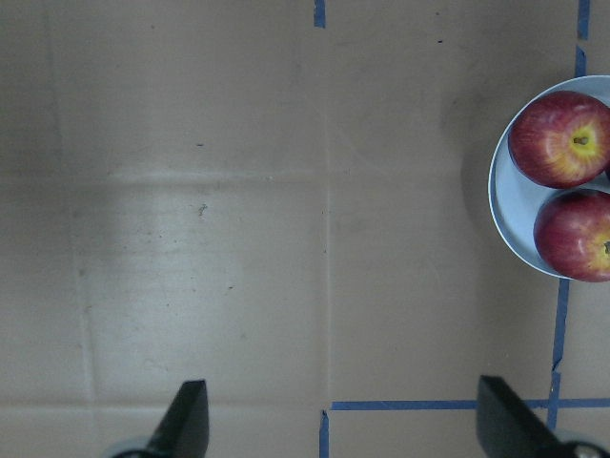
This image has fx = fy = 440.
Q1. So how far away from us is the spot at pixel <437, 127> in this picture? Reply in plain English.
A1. About 0.405 metres from the camera.

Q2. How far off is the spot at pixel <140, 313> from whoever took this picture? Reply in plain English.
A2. Around 0.440 metres.

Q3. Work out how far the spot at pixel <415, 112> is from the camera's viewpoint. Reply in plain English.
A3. 0.404 metres or so.

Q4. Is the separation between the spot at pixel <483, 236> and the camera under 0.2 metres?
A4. no

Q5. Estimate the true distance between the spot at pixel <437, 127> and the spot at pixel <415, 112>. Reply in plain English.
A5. 0.025 metres

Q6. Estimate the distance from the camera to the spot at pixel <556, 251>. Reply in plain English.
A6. The camera is 0.369 metres from the spot at pixel <556, 251>.

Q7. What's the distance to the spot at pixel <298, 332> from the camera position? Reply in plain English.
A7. 0.440 metres.

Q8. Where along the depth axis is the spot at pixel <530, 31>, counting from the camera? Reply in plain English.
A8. 0.390 metres.

